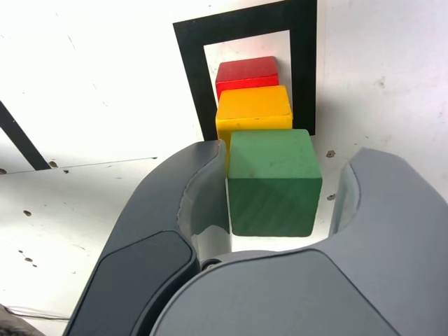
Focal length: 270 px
How do I get the green cube at <274, 171> to the location of the yellow cube at <254, 108>? Answer in camera directions: left/right, up/down, forward/back.
left: 0.4 centimetres, up: 3.5 centimetres and forward: 3.7 centimetres
Is the green cube at <274, 171> under 7 centimetres wide?
yes
Judging by the image, which way, down or up, should the red cube at <255, 73> go to reach the green cube at <274, 171>?
down
